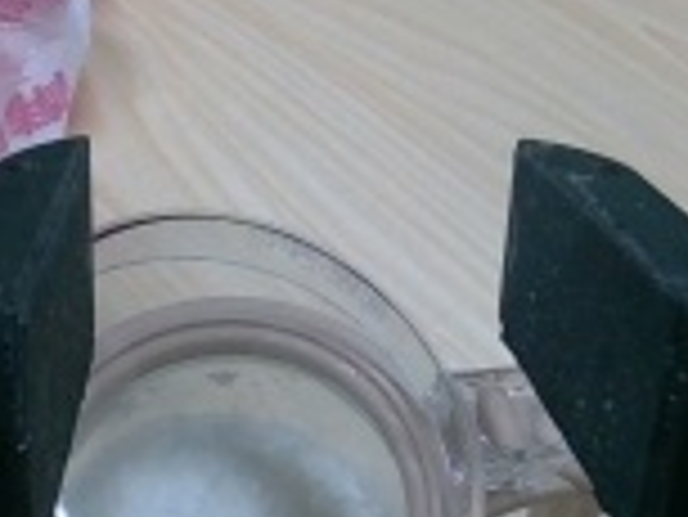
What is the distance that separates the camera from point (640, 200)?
3.62 inches

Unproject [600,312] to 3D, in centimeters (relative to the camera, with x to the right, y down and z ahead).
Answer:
(2.1, 0.4, 8.8)

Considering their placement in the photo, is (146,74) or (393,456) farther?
(146,74)

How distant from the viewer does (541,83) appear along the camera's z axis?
35.9 cm

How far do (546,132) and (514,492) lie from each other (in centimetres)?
19.6

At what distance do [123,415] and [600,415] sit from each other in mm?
114

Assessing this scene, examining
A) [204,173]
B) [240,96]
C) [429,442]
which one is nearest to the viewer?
[429,442]

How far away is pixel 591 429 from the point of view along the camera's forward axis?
0.091 metres

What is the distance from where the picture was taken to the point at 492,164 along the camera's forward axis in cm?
33.5

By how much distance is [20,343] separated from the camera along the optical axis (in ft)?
0.230

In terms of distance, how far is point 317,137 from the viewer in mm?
340

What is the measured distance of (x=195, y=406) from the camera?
18.7 cm

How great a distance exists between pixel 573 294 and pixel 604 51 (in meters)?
0.299

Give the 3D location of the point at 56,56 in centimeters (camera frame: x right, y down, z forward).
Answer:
(-9.8, -6.9, 31.9)

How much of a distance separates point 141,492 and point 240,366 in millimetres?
29

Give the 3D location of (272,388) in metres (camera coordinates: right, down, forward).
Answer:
(-0.014, 0.024, 0.188)

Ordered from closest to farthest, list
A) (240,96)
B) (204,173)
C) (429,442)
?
(429,442) < (204,173) < (240,96)

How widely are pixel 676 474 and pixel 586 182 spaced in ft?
0.093

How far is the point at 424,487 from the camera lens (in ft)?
0.559

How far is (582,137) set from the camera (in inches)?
13.56

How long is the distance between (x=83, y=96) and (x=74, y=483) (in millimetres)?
206

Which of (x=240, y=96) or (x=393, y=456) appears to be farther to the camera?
(x=240, y=96)

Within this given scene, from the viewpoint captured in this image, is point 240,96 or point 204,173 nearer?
point 204,173
